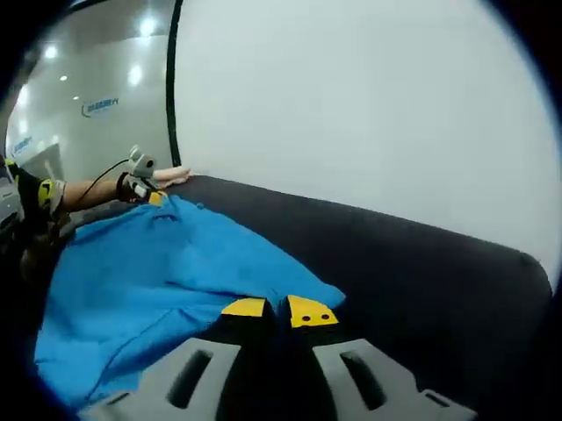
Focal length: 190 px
Prompt: What depth would a depth sensor at the camera report for the spot at pixel (241, 122)? Round it. Tell me briefly.
Response: 45 centimeters, roughly.

Prompt: I want to know how far the spot at pixel (209, 305) is from the camera. Round it. Tell me briefly.
Response: Roughly 11 centimeters from the viewpoint.

Prompt: Judge whether the spot at pixel (279, 235) lies more than 30 centimeters away from the camera. Return a boolean.
Response: false

Prompt: For the spot at pixel (271, 164) and the spot at pixel (138, 237), which is farther from the camera? Answer in a sentence.
Response: The spot at pixel (271, 164) is deeper.

